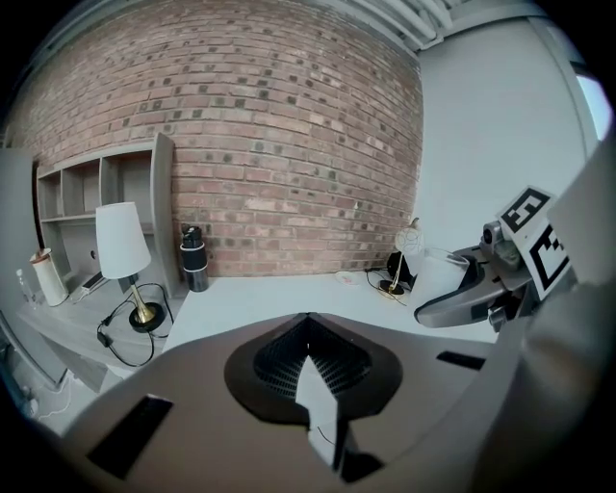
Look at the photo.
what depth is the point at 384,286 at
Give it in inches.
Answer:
27.3 in
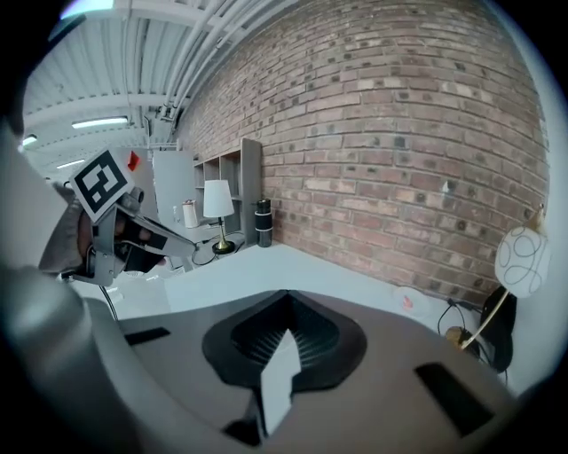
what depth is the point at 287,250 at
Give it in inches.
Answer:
27.7 in
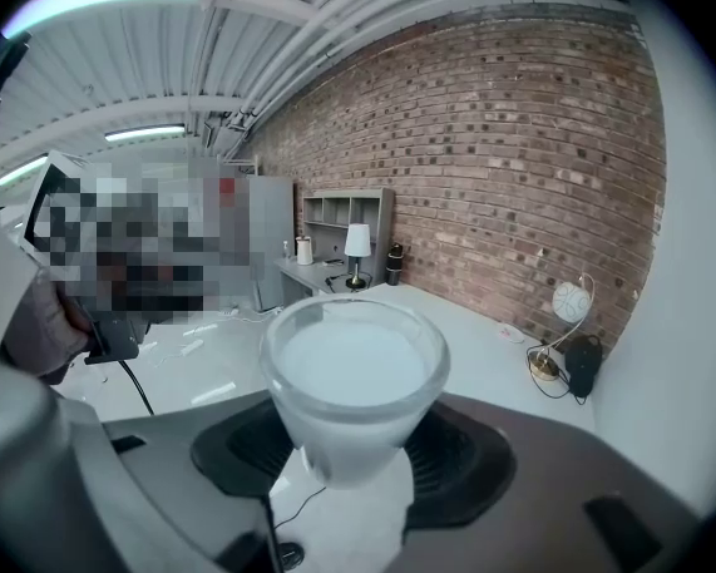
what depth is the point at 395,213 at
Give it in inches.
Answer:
46.1 in
